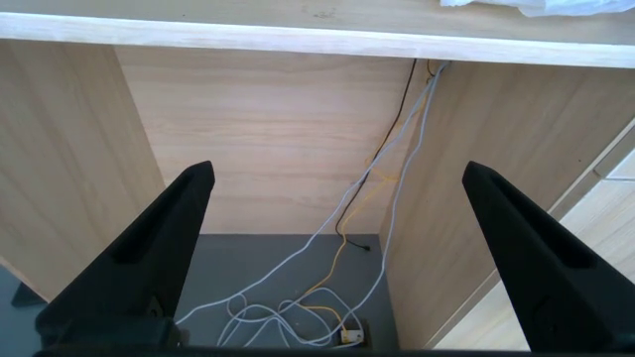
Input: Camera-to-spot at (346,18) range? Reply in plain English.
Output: The spot at (346,18) has a depth from the camera of 26.1 cm.
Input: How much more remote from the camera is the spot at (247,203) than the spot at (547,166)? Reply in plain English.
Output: In this image, the spot at (247,203) is behind the spot at (547,166) by roughly 62.9 cm.
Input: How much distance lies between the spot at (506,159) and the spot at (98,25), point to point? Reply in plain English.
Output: Going straight from the spot at (506,159) to the spot at (98,25) covers 55.4 cm.
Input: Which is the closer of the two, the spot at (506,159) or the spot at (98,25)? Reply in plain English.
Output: Checking the spot at (506,159) against the spot at (98,25), the one with less depth is the spot at (98,25).
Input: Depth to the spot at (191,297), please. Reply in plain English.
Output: The estimated depth of the spot at (191,297) from the camera is 103.7 cm.
